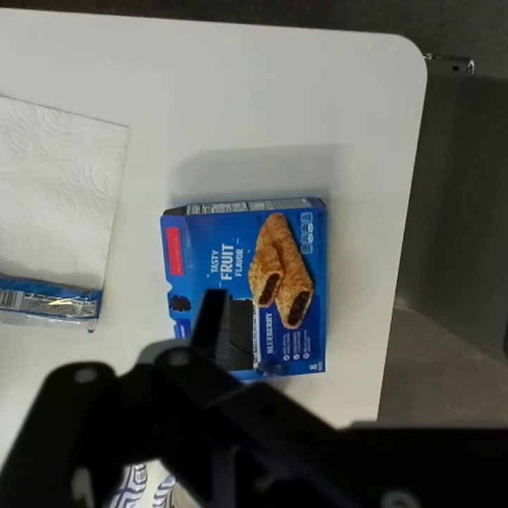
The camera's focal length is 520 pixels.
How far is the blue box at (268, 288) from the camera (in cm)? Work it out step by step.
Actual size ~ 16.9 cm
Opposite edges: (167, 295), (327, 285)
Size in the image = sqrt((327 - 167)**2 + (295 - 285)**2) = 160 px
Distance from the camera = focal length * actual size / size in the image = 520 * 16.9 / 160 = 54.9 cm
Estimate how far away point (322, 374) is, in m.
0.643
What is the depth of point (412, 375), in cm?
160.9
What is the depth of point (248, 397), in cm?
9.4
